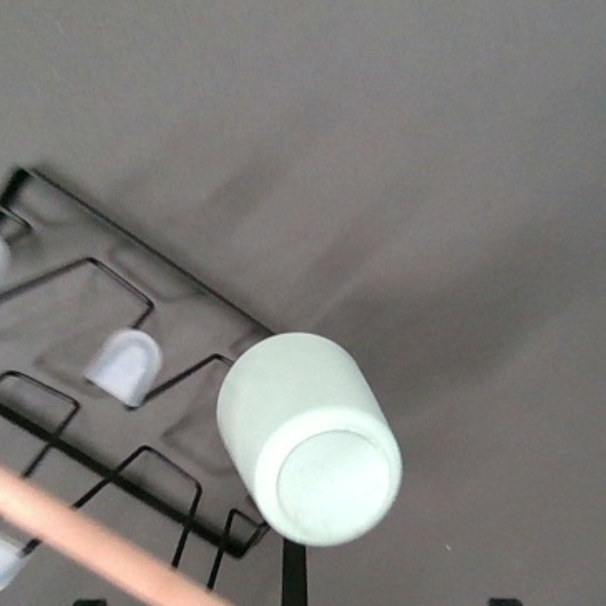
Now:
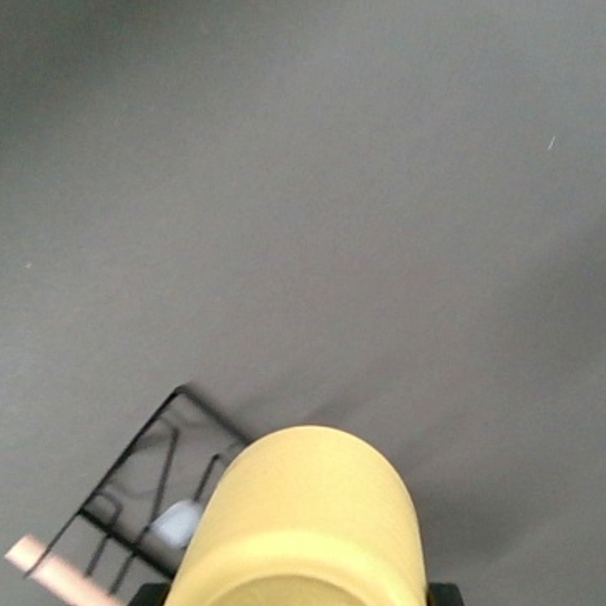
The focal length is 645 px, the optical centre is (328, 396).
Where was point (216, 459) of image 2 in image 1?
[96, 266]
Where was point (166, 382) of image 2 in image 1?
[8, 163]
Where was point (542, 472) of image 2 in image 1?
[535, 251]
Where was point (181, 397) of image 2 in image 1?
[32, 183]
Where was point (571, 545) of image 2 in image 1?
[582, 351]
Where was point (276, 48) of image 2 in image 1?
out of view
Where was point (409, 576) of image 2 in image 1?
moved
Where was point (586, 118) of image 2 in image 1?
out of view
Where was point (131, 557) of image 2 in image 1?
out of view
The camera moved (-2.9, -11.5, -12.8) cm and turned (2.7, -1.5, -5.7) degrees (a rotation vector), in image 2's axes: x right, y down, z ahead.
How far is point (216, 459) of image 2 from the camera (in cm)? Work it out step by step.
In image 1: (96, 266)
Lens distortion: small
With the camera's turn undone = (96, 266) rotated by (-2.7, 1.5, 5.7) degrees = (129, 277)
Parallax in y = 277 - 459 = -182 px
Pixels from centre = 277 - 396 = -119 px
Depth = (focal length * move down - pixels from centre * move ahead) / parallax = (645 * (-11.5) - (-119) * (-12.8)) / (-182) = (-7417.5 - 1523.2) / (-182) = -8940.7 / (-182) = 49.1 cm
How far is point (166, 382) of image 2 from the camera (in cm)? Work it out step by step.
In image 1: (8, 163)
Lens distortion: small
With the camera's turn undone = (8, 163) rotated by (-2.7, 1.5, 5.7) degrees = (56, 171)
Parallax in y = 171 - 382 = -211 px
Pixels from centre = 171 - 396 = -225 px
Depth = (focal length * move down - pixels from centre * move ahead) / parallax = (645 * (-11.5) - (-225) * (-12.8)) / (-211) = (-7417.5 - 2880) / (-211) = -10297.5 / (-211) = 48.8 cm
